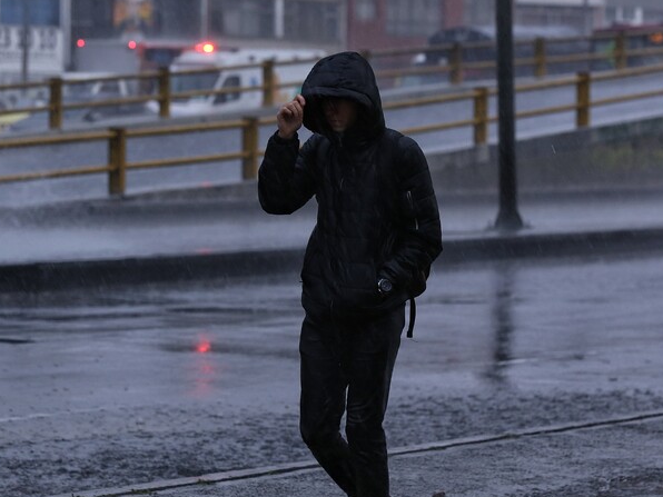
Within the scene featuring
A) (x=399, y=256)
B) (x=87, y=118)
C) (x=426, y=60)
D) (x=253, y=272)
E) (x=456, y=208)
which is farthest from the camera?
(x=426, y=60)

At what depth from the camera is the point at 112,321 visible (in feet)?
46.7

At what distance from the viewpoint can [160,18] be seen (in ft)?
254

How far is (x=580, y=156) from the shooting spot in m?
46.3

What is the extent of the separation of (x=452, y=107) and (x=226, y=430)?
26258 millimetres

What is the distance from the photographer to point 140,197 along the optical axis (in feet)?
83.2

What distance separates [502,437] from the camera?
8690 mm

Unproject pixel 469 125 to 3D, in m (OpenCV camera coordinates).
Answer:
(2.14, -1.91, 28.40)

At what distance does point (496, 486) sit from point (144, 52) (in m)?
64.2

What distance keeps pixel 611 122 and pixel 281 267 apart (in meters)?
11.7

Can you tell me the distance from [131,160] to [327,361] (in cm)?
2346

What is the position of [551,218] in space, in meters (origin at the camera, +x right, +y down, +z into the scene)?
(3.35, -0.46, 28.08)

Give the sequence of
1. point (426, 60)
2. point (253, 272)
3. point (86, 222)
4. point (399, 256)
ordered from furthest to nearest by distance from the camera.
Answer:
point (426, 60), point (86, 222), point (253, 272), point (399, 256)

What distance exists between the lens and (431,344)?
12963mm

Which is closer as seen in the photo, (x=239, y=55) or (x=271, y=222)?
(x=271, y=222)

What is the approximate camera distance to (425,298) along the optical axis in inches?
652

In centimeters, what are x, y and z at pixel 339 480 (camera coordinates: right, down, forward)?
(3, 76, 598)

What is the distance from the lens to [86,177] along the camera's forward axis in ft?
89.1

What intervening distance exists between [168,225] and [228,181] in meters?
1.06

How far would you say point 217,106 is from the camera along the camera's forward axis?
41.5 meters

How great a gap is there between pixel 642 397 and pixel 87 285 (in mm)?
7725

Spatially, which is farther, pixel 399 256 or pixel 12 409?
pixel 12 409

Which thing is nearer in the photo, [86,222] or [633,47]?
[86,222]
